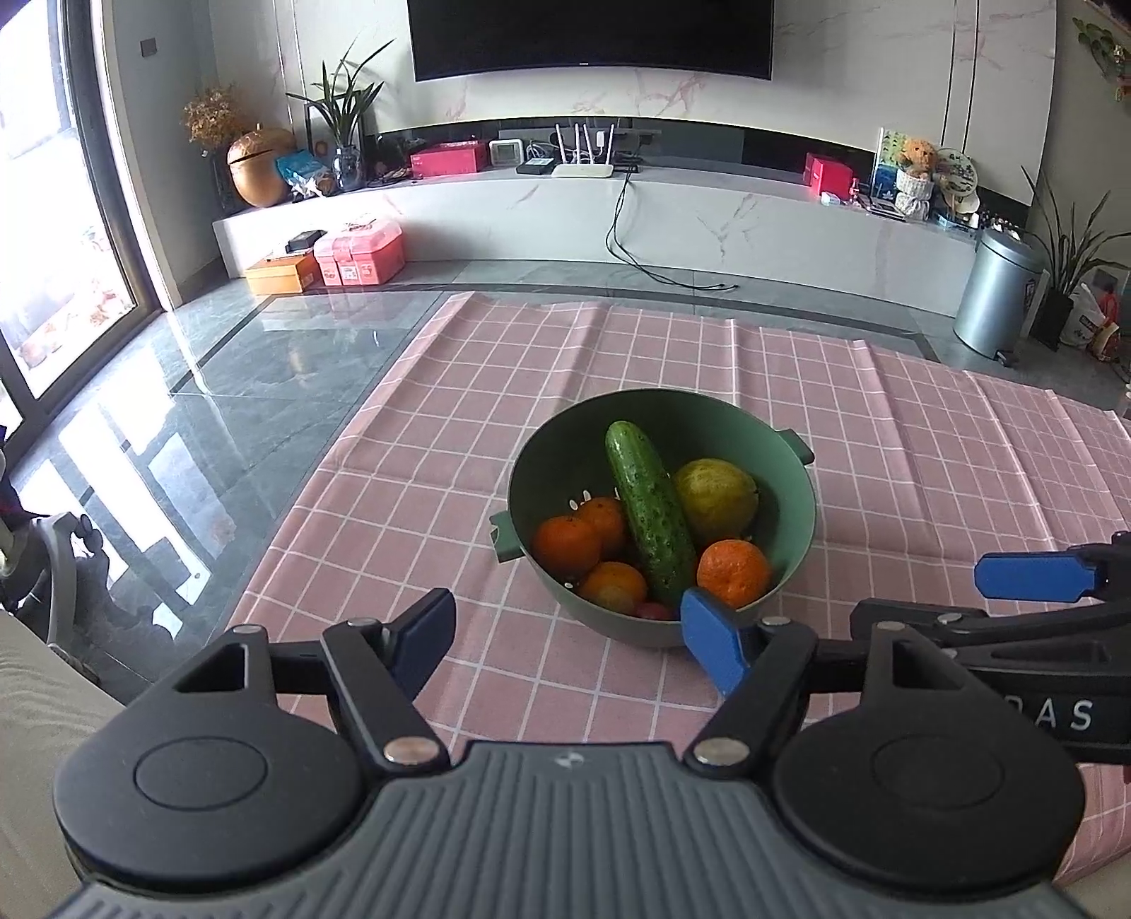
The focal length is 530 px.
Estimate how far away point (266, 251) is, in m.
1.840
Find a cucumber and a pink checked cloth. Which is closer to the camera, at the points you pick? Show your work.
Cucumber: at (649, 499), depth ≈ 34.2 cm
Pink checked cloth: at (940, 467), depth ≈ 43.8 cm
Compare the depths: 34.2 < 43.8
Closer: cucumber
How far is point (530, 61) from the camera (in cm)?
134.6
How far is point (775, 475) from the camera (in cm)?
35.9
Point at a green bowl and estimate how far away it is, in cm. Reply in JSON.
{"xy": [563, 464], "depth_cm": 39.1}
